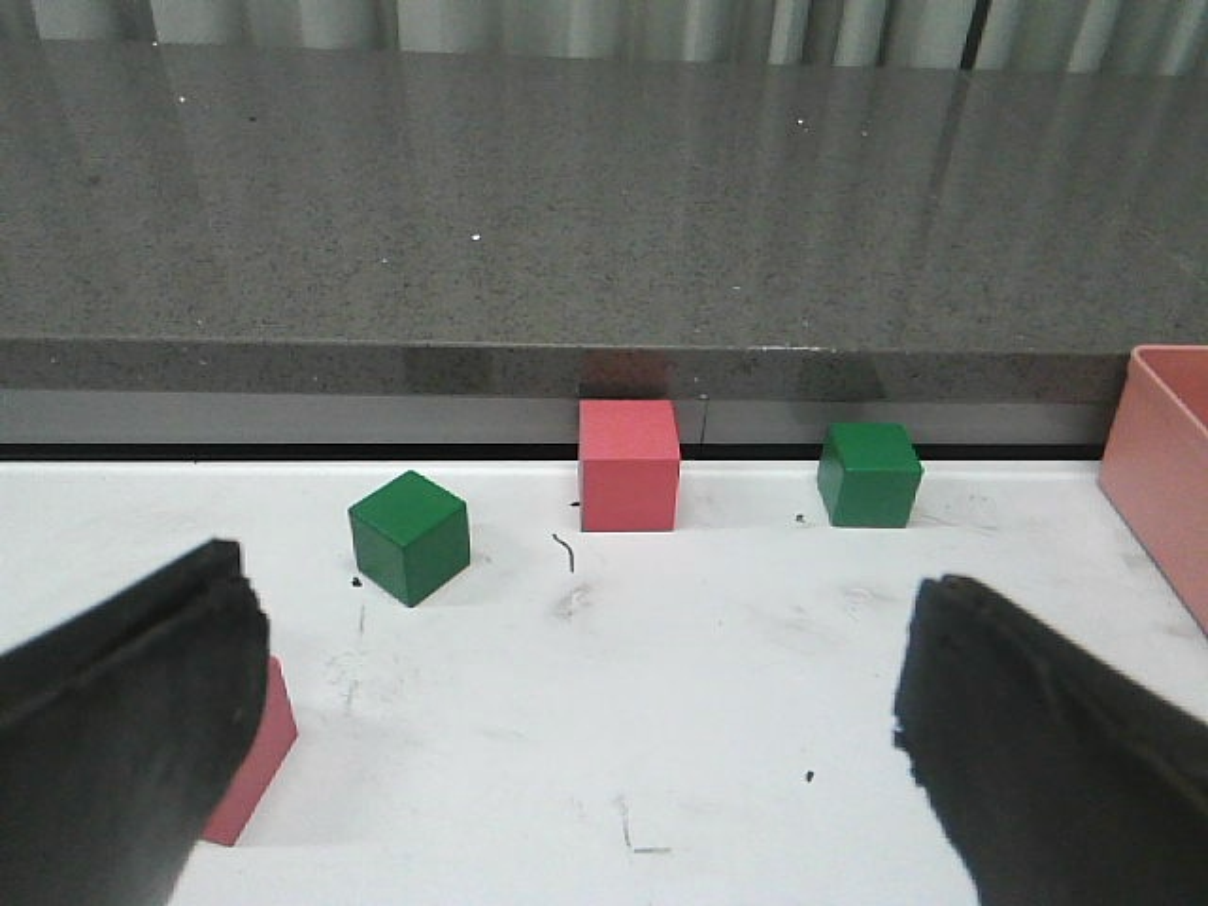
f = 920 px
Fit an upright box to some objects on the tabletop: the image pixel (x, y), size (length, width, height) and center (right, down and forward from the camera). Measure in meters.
1. green block: [410, 535]; [0.050, 0.049, 0.048]; [-0.110, 0.053, 0.534] m

